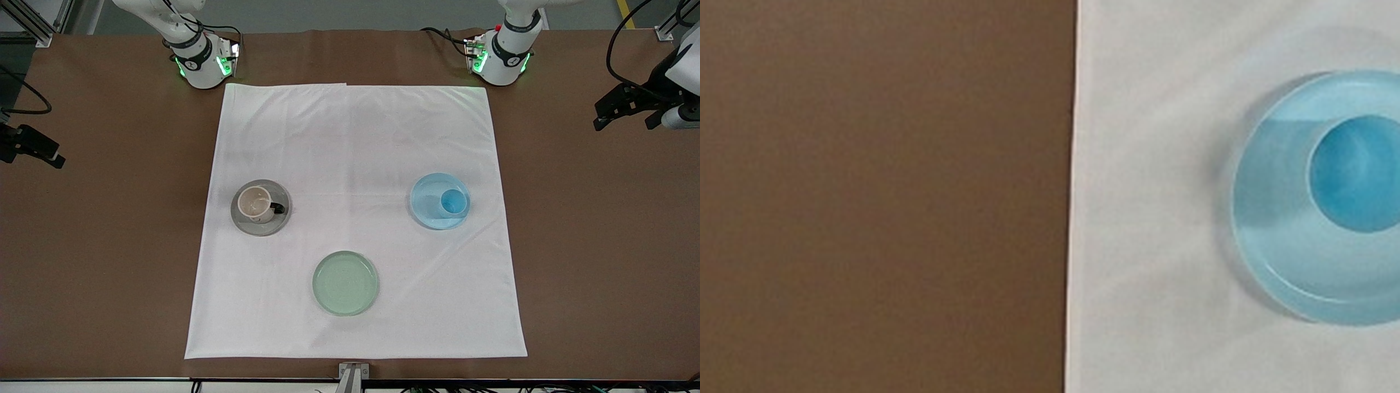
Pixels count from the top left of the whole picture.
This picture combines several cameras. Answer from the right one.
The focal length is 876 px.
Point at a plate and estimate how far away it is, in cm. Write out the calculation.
Pixel: (1279, 257)
Edge pixels: (1360, 70), (1360, 324)
Apparent size = 324 - 70 = 254 px
True size: about 18.4 cm
Distance = focal length * true size / apparent size = 876 * 18.4 / 254 = 63.5 cm
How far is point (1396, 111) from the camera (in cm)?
61.7
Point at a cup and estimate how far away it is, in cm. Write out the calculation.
Pixel: (1367, 171)
Edge pixels: (1361, 72), (1361, 324)
Apparent size = 324 - 72 = 252 px
True size: about 18.3 cm
Distance = focal length * true size / apparent size = 876 * 18.3 / 252 = 63.6 cm
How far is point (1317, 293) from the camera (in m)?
0.63
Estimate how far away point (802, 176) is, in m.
0.63
